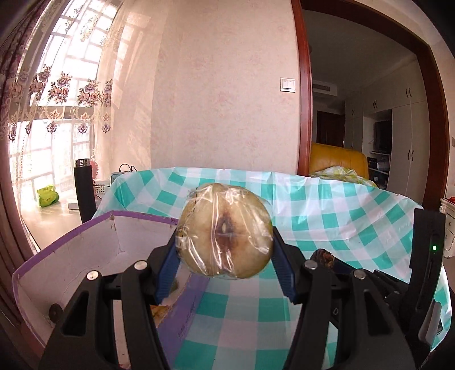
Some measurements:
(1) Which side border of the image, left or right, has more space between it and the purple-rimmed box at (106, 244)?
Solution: right
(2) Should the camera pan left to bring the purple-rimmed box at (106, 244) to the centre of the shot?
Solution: yes
